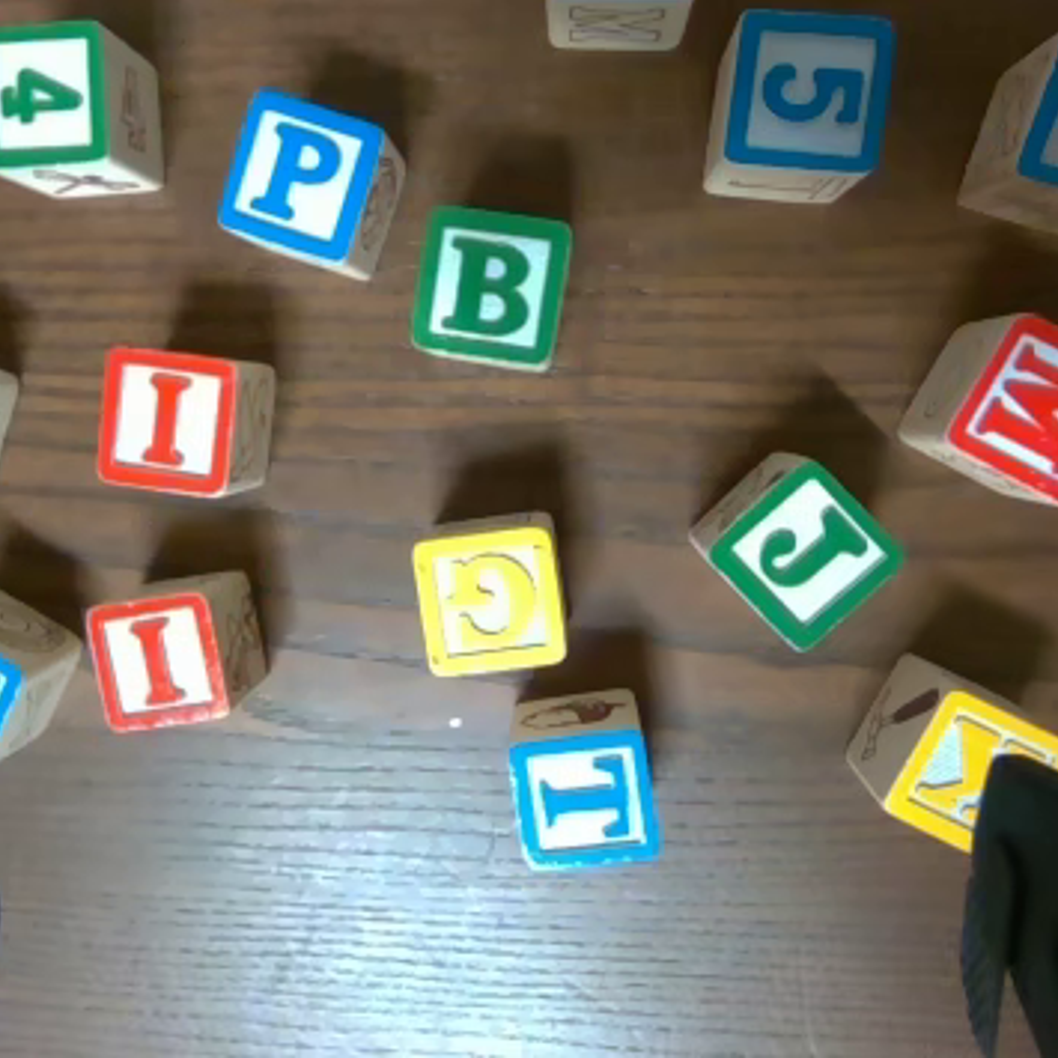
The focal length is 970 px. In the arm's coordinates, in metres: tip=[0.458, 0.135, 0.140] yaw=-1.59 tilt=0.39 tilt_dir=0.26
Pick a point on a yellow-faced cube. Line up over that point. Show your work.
Yellow-faced cube: at (484, 561)
Where the gripper would land: (515, 648)
Offset right in the picture ≈ -0.006 m
Offset up in the picture ≈ 0.019 m
Picture right, in the arm's axes = (cos(yaw), sin(yaw)) = (cos(-1.59), sin(-1.59)) = (-0.019, -1.000)
Picture up, in the arm's axes = (-sin(yaw), cos(yaw)) = (1.000, -0.019)
Move = offset right × picture right + offset up × picture up = -0.006 × (-0.019, -1.000) + 0.019 × (1.000, -0.019) = (0.019, 0.006) m
New position = tip + move = (0.458, 0.135) + (0.019, 0.006) = (0.477, 0.141) m
Distance to move = √(0.019² + 0.006²) = 0.01992 m
Lined up before moving (within 0.02 m)? 0.01992 < 0.02, so yes
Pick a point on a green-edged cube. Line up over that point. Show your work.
Green-edged cube: at (493, 287)
Where the gripper would land: (515, 648)
Offset right in the picture ≈ -0.004 m
Offset up in the picture ≈ 0.077 m
Picture right, in the arm's axes = (cos(yaw), sin(yaw)) = (cos(-1.59), sin(-1.59)) = (-0.019, -1.000)
Picture up, in the arm's axes = (-sin(yaw), cos(yaw)) = (1.000, -0.019)
Move = offset right × picture right + offset up × picture up = -0.004 × (-0.019, -1.000) + 0.077 × (1.000, -0.019) = (0.077, 0.003) m
New position = tip + move = (0.458, 0.135) + (0.077, 0.003) = (0.535, 0.138) m
Distance to move = √(0.077² + 0.003²) = 0.077 m
Lined up before moving (within 0.02 m)? 0.077 ≥ 0.02, so no
